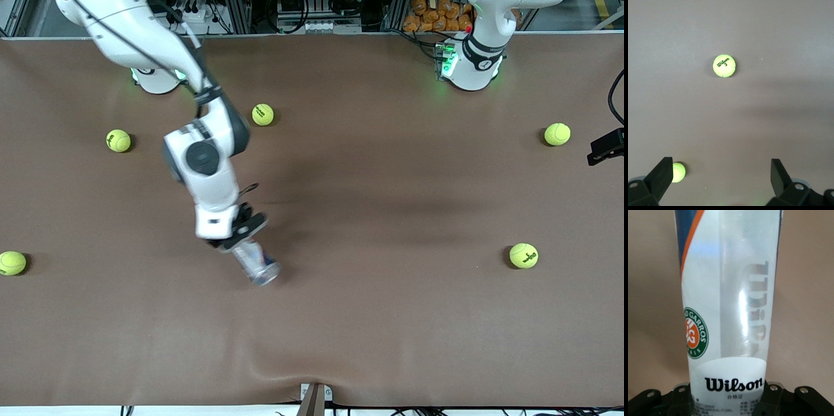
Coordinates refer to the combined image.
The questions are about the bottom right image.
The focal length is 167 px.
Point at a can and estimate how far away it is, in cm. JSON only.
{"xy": [729, 300], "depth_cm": 9.5}
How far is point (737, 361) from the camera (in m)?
0.102
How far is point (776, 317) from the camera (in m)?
0.255
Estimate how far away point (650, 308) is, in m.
0.229
